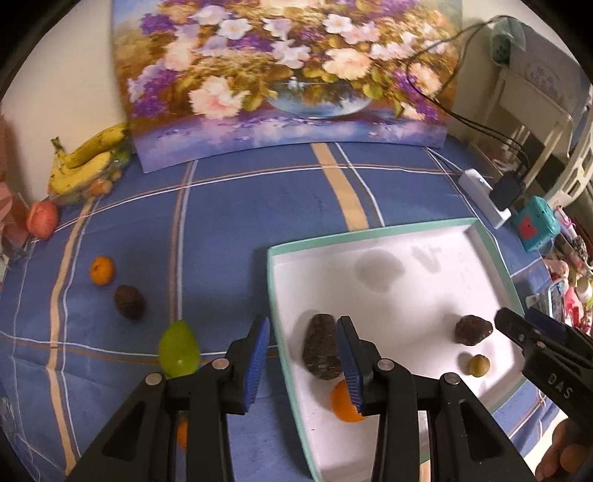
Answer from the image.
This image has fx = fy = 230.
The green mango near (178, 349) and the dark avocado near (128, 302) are 8.0 cm apart.
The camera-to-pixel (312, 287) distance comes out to 21.6 cm.
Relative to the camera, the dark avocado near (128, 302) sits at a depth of 17.5 cm.
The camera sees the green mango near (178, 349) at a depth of 15.6 cm.
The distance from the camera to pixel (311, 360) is 16.0 cm.
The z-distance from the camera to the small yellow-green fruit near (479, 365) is 15.9 cm.
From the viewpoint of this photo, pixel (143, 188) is 28.1 cm away.
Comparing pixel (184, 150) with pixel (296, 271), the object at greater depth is pixel (184, 150).
